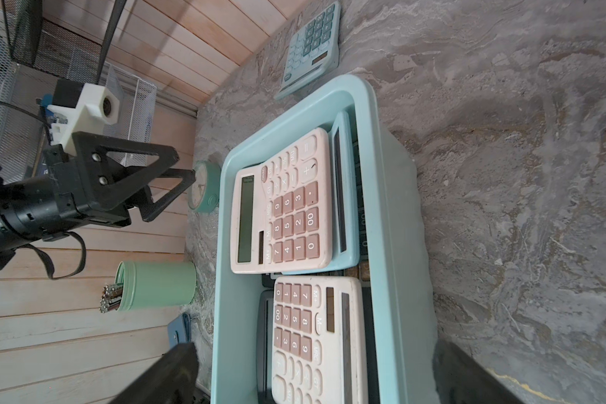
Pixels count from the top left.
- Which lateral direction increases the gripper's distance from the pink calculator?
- Right
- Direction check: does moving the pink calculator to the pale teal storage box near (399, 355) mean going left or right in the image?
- Right
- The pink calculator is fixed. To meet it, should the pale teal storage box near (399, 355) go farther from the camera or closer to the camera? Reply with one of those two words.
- Farther
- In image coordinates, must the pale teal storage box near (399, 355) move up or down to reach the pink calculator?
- Up
